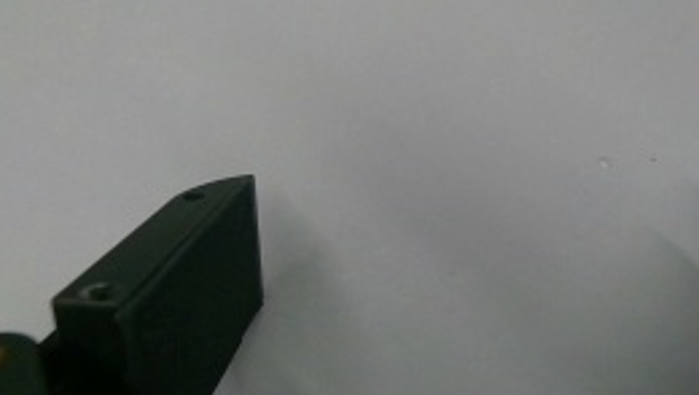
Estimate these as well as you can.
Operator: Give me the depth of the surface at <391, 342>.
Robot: Approx. 4.0 inches.
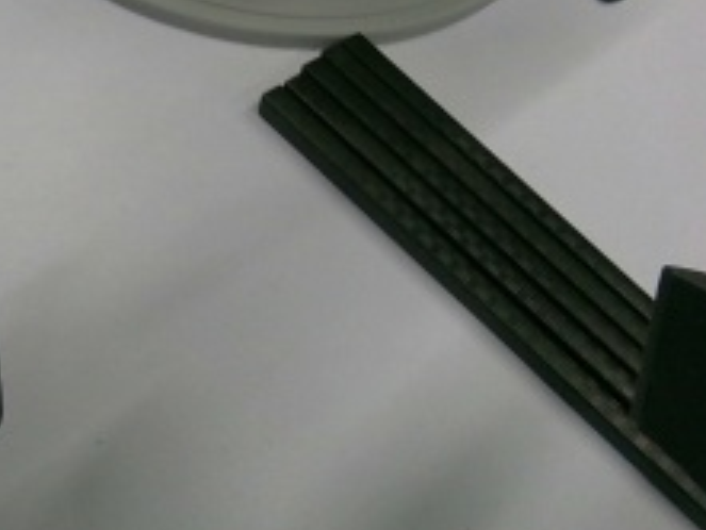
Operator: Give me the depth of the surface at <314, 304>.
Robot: Approx. 5.2 inches.
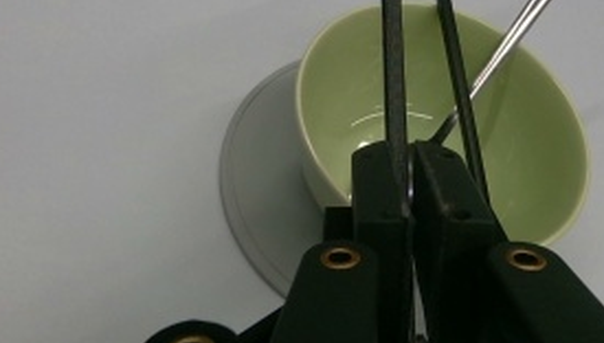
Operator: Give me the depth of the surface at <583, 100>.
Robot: Approx. 11.5 inches.
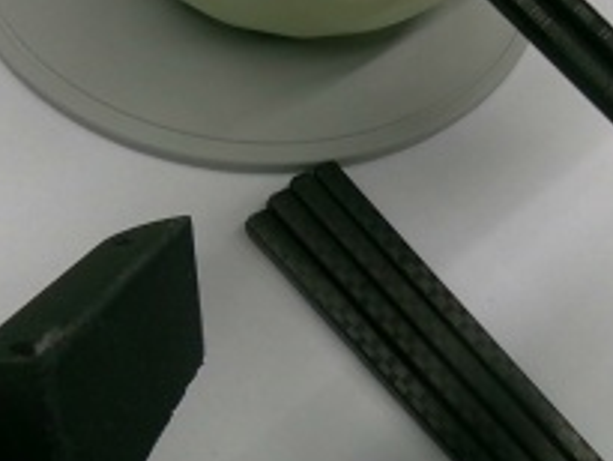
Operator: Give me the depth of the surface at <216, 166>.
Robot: Approx. 6.1 inches.
